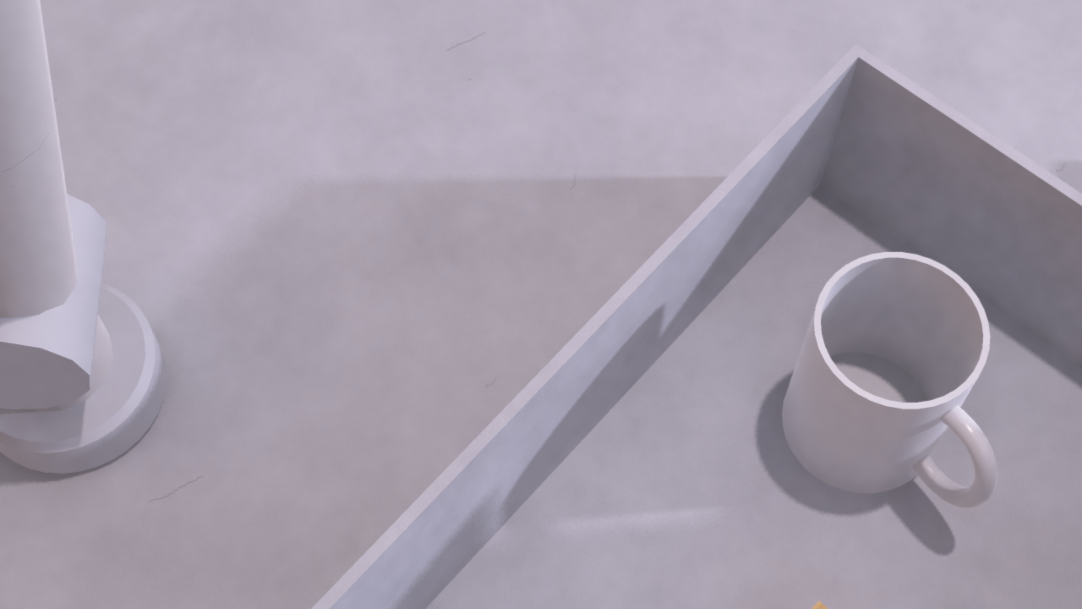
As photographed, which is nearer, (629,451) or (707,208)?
(707,208)

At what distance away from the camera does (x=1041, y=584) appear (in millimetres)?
764

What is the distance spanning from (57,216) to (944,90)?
50.1cm

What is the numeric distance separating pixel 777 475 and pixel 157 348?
0.316 meters

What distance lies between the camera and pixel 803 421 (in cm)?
76.1

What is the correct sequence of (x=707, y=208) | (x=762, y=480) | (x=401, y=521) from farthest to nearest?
(x=762, y=480), (x=707, y=208), (x=401, y=521)

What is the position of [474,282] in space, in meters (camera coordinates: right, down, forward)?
(-0.035, -0.011, 0.841)

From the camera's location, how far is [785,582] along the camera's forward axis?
764 millimetres

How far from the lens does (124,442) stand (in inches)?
30.96

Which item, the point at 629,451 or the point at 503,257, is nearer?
the point at 629,451

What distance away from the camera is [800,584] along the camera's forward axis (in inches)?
30.07

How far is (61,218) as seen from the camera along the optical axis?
648mm

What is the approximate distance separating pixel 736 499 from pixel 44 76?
391 millimetres

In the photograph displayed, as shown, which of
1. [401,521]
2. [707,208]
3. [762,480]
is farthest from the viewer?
[762,480]

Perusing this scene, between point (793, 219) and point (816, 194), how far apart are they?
20 mm

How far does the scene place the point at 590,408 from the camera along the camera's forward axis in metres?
0.772

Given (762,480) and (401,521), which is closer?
(401,521)

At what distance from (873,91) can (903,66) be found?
0.143 meters

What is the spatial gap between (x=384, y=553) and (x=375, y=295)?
21.6 cm

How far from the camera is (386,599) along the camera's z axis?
69.5cm

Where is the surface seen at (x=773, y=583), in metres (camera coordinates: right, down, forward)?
(0.112, 0.134, 0.764)

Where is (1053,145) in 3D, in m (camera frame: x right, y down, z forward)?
(0.284, -0.088, 0.881)

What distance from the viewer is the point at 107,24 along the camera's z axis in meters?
0.918
